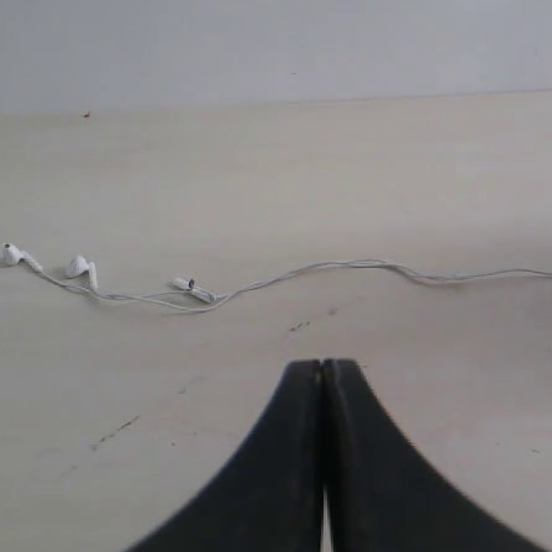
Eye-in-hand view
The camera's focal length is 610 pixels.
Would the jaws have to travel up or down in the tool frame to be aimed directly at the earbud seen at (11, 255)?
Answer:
Down.
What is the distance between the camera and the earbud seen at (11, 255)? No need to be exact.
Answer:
47 centimetres.
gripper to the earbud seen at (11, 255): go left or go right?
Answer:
Left.
